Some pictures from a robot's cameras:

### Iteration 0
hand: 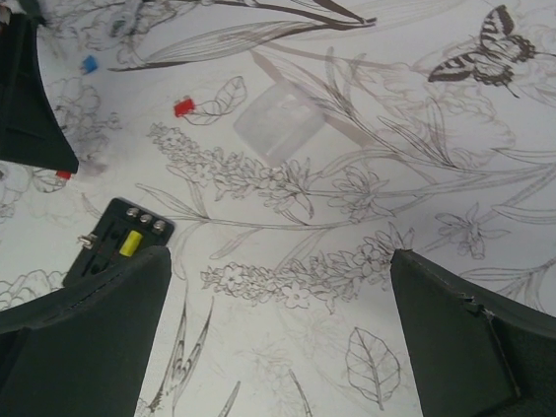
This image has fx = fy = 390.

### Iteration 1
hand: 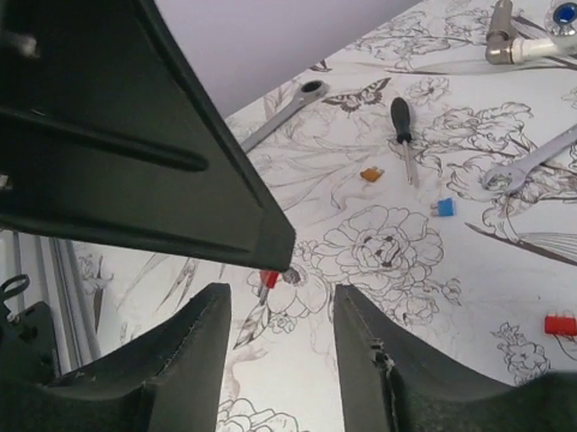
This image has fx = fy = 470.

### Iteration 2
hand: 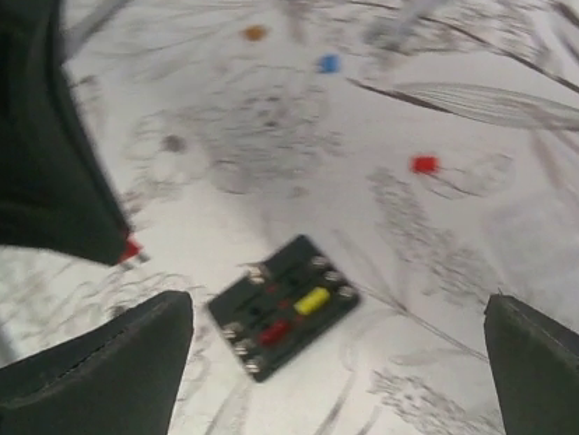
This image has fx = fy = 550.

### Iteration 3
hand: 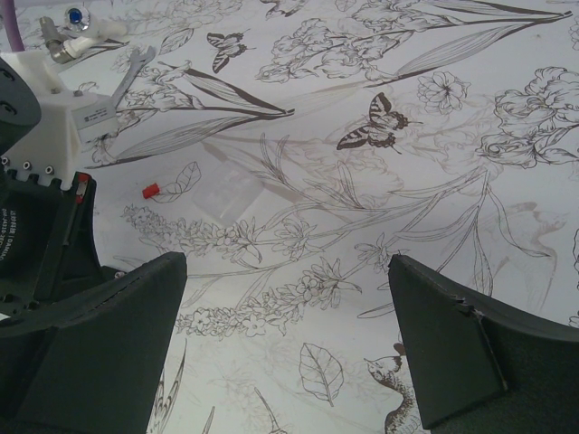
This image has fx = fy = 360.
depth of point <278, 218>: 35.3 cm
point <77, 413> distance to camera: 7.6 cm
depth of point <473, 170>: 33.4 cm
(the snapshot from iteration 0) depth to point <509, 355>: 7.2 cm
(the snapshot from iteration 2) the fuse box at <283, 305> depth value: 35.1 cm
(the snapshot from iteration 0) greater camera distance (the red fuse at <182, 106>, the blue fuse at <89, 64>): the blue fuse
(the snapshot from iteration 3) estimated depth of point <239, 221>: 36.2 cm
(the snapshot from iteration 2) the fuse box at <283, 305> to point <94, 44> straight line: 38.7 cm
